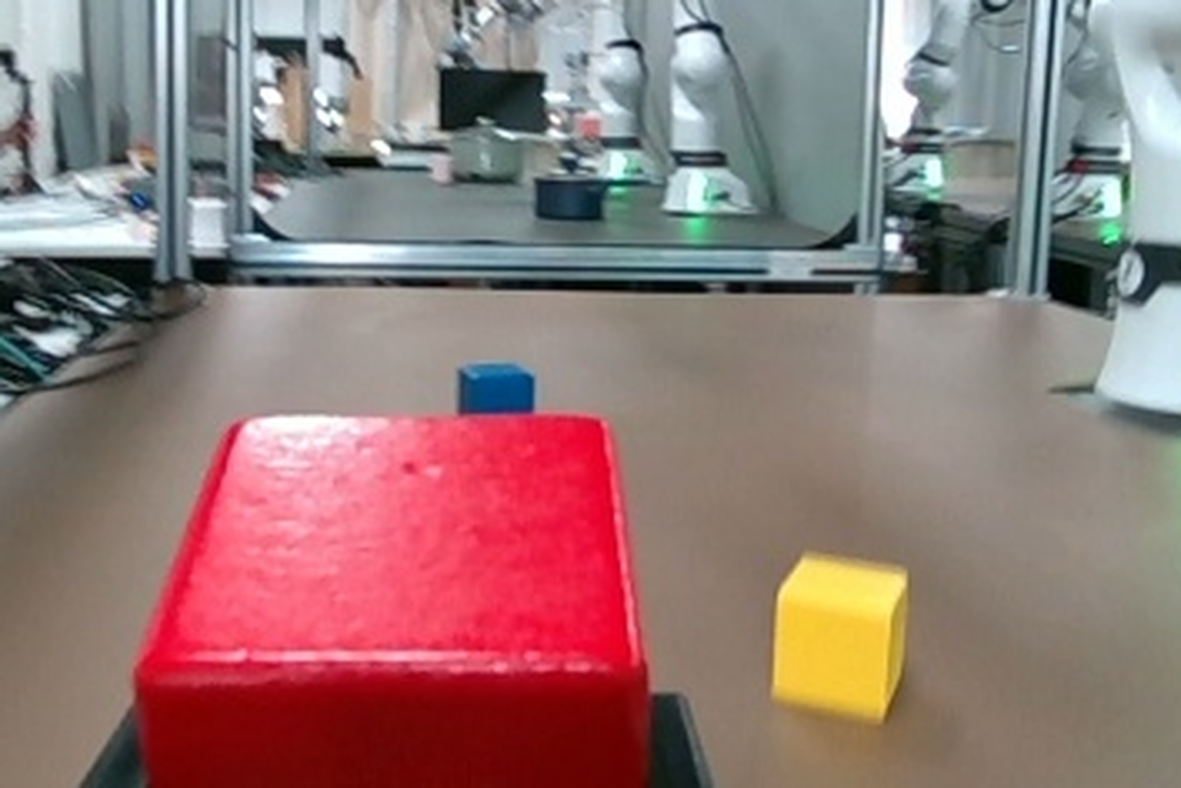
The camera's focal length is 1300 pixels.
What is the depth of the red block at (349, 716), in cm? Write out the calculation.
True span ≈ 4.8 cm
Opposite edges: (141, 716), (645, 716)
Span in pixels = 645 − 141 = 504 px
Distance from the camera = focal length × true span ÷ span in pixels = 1300 × 4.8 ÷ 504 = 12.4 cm
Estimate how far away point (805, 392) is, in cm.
116.9
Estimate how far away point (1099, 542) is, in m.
0.777
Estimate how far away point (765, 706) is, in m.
0.557
